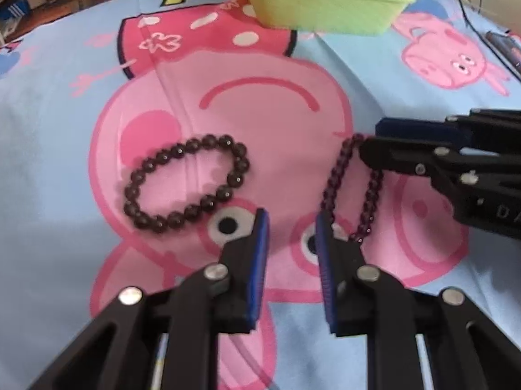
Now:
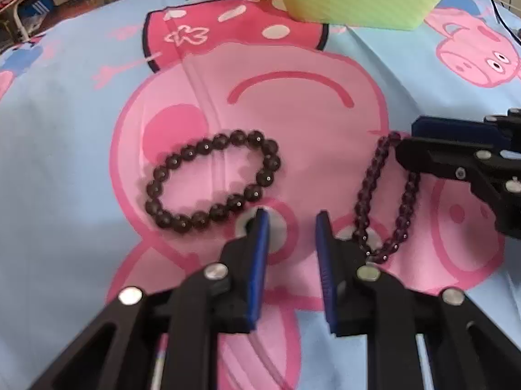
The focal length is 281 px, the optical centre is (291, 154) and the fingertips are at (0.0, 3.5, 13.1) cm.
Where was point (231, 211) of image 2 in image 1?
[204, 211]
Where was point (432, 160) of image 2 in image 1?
[393, 158]
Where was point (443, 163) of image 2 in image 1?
[403, 160]
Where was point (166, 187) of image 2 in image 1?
[143, 190]
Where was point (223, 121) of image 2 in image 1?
[195, 126]
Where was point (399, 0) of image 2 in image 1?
[366, 7]
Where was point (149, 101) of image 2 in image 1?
[125, 107]
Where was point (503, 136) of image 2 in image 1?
[464, 134]
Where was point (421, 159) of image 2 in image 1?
[383, 158]
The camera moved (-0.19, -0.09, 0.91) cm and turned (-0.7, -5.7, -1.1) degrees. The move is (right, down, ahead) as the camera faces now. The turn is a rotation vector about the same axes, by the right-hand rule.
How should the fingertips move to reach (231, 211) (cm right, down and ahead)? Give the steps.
Same point in image 1: (204, 211)
Lens distortion: small
Without the rotation = (204, 211) rotated by (0.7, 5.7, 1.1) degrees = (233, 205)
Disparity in y = 205 − 211 = -6 px, too small to triangulate
Depth by eye ≈ 12.9 cm
Right of the camera = (x − centre x) × depth ÷ focal length = (231 − 291) × 12.9 ÷ 281 = -2.8 cm
Down from the camera = (y − centre y) × depth ÷ focal length = (211 − 154) × 12.9 ÷ 281 = 2.6 cm
From the fingertips = (right, down, depth) − fingertips = (-2.8, 2.6, 12.9) − (0.0, 3.5, 13.1) = (-2.8, -0.9, -0.2) cm
Would closing now pinch that exact spot? maybe
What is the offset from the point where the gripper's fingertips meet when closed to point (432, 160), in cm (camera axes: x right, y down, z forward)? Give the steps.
Same point in image 1: (393, 158)
Lens distortion: too large to triangulate
Depth by eye ≈ 12.0 cm
Right of the camera ≈ 6.7 cm
Down from the camera ≈ 0.3 cm
From the fingertips = (right, down, depth) − fingertips = (6.7, 0.3, 12.0) − (0.0, 3.5, 13.1) = (6.7, -3.2, -1.1) cm
Would closing now pinch that exact spot? no
